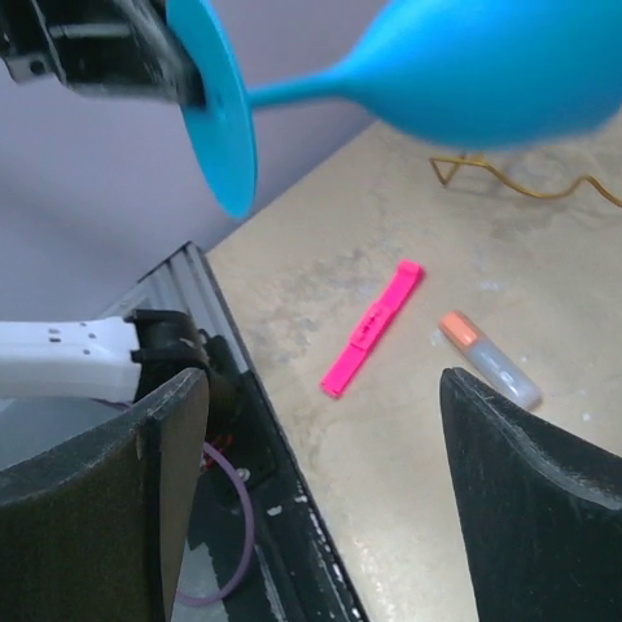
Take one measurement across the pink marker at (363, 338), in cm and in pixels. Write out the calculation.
Real size ≈ 16.1 cm
Edges: (326, 393), (416, 263)
Apparent size = √((416 - 326)² + (393 - 263)²) = 158 px
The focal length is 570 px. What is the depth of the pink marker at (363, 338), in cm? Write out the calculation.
Depth = focal length · real size / apparent size = 570 · 16.1 / 158 = 58.1 cm
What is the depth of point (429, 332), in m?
0.55
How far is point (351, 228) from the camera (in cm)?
66.9
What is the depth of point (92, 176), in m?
0.69
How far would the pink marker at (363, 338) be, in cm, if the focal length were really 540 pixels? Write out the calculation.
Depth = focal length · real size / apparent size = 540 · 16.1 / 158 = 55.0 cm
